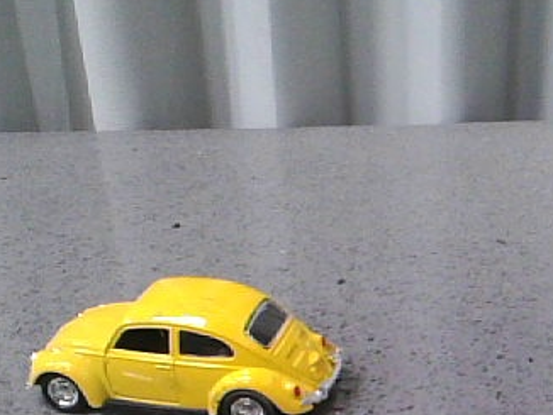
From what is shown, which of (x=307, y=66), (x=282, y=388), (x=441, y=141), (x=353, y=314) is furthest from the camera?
(x=307, y=66)

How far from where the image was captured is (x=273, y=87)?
2.180 feet

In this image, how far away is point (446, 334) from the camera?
1.101ft

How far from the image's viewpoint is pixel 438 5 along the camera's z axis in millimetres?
628

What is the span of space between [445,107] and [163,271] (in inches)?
12.70

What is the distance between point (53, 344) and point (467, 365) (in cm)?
15.4

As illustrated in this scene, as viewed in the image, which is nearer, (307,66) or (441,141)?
(441,141)

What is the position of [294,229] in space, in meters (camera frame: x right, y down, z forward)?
(0.010, 0.012, 0.461)

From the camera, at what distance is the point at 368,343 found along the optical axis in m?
0.334

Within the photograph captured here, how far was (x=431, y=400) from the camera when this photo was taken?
291 millimetres

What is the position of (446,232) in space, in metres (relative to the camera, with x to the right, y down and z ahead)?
(0.091, 0.013, 0.439)

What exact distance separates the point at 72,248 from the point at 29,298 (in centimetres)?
6.1

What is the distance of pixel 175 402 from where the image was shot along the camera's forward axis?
289 millimetres

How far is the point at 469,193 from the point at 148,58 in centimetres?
31.0

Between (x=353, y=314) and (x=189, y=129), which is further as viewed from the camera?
(x=189, y=129)

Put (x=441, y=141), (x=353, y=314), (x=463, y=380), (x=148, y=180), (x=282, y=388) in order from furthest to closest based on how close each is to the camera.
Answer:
(x=441, y=141)
(x=148, y=180)
(x=353, y=314)
(x=463, y=380)
(x=282, y=388)

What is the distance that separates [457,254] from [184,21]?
35.8 centimetres

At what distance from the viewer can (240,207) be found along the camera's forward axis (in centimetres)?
50.0

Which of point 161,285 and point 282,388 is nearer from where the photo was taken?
point 282,388

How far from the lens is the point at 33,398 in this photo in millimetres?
318

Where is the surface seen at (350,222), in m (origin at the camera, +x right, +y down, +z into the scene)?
(0.041, 0.008, 0.463)

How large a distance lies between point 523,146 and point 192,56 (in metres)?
0.277

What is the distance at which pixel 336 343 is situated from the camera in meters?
0.336
